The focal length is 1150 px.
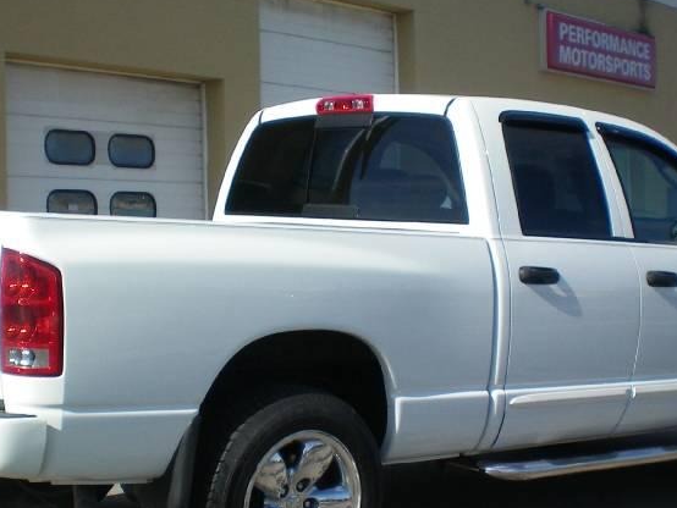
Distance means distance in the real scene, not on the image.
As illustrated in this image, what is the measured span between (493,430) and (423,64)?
10292 mm

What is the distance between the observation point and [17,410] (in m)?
3.66

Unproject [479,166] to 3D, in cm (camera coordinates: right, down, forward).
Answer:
(62, -38, 511)

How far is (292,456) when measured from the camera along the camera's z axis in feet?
14.2

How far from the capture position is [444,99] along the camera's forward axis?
534cm

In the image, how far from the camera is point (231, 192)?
6255mm

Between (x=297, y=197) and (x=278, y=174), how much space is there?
0.75ft

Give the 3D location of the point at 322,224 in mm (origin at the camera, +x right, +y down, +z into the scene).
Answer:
(-78, -139, 5449)

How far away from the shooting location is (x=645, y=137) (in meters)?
5.97

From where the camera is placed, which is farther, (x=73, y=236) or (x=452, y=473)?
(x=452, y=473)

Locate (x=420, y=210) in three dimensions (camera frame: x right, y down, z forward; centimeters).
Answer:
(37, -19, 525)

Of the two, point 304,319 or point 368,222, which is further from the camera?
point 368,222

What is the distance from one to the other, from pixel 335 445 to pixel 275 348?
44 centimetres

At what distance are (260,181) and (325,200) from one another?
0.56 m

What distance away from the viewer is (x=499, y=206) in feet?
16.6

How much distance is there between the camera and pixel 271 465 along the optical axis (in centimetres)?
423

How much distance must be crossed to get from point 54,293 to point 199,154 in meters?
8.72

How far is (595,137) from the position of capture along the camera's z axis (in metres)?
5.70

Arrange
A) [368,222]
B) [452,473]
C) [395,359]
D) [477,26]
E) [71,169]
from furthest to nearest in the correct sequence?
1. [477,26]
2. [71,169]
3. [452,473]
4. [368,222]
5. [395,359]

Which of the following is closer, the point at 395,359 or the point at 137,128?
the point at 395,359

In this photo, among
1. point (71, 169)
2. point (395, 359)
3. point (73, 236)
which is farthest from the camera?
point (71, 169)

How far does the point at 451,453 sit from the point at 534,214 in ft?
3.86

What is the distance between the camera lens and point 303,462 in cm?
431
